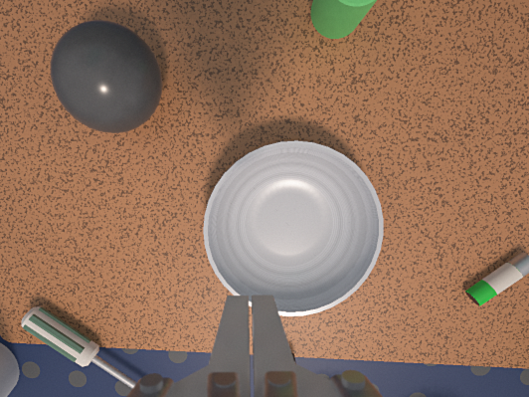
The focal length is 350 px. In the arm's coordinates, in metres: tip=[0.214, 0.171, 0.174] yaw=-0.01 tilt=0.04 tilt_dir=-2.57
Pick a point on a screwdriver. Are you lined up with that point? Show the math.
Screwdriver: pixel (68, 341)
Spot straight below the gripper: (254, 231)
Error right in the image ≈ -0.149 m
Error up in the image ≈ -0.084 m
Image right, in the arm's axes = (cos(yaw), sin(yaw)) = (cos(-0.01), sin(-0.01)) = (1.000, -0.010)
Image up, in the arm's axes = (-sin(yaw), cos(yaw)) = (0.010, 1.000)
Move = error right · image right + error up · image up = -0.149 · (1.000, -0.010) + (-0.084) · (0.010, 1.000) = (-0.150, -0.083) m
Target = tip + move = (0.214, 0.171) + (-0.150, -0.083) = (0.064, 0.088) m
Length of the move = √((-0.150)² + (-0.083)²) = 0.171 m
Lined up (within 0.02 m)? 0.171 ≥ 0.02, so no
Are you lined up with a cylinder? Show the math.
Cylinder: pixel (342, 7)
Spot straight below the gripper: (254, 231)
Error right in the image ≈ 0.053 m
Error up in the image ≈ 0.138 m
Image right, in the arm's axes = (cos(yaw), sin(yaw)) = (cos(-0.01), sin(-0.01)) = (1.000, -0.010)
Image up, in the arm's axes = (-sin(yaw), cos(yaw)) = (0.010, 1.000)
Move = error right · image right + error up · image up = 0.053 · (1.000, -0.010) + 0.138 · (0.010, 1.000) = (0.054, 0.137) m
Target = tip + move = (0.214, 0.171) + (0.054, 0.137) = (0.268, 0.308) m
Length of the move = √(0.054² + 0.137²) = 0.147 m
Lined up (within 0.02 m)? 0.147 ≥ 0.02, so no
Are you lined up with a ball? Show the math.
Ball: pixel (105, 77)
Spot straight below the gripper: (254, 231)
Error right in the image ≈ -0.080 m
Error up in the image ≈ 0.102 m
Image right, in the arm's axes = (cos(yaw), sin(yaw)) = (cos(-0.01), sin(-0.01)) = (1.000, -0.010)
Image up, in the arm's axes = (-sin(yaw), cos(yaw)) = (0.010, 1.000)
Move = error right · image right + error up · image up = -0.080 · (1.000, -0.010) + 0.102 · (0.010, 1.000) = (-0.079, 0.103) m
Target = tip + move = (0.214, 0.171) + (-0.079, 0.103) = (0.135, 0.274) m
Length of the move = √((-0.079)² + 0.103²) = 0.130 m
Lined up (within 0.02 m)? 0.130 ≥ 0.02, so no
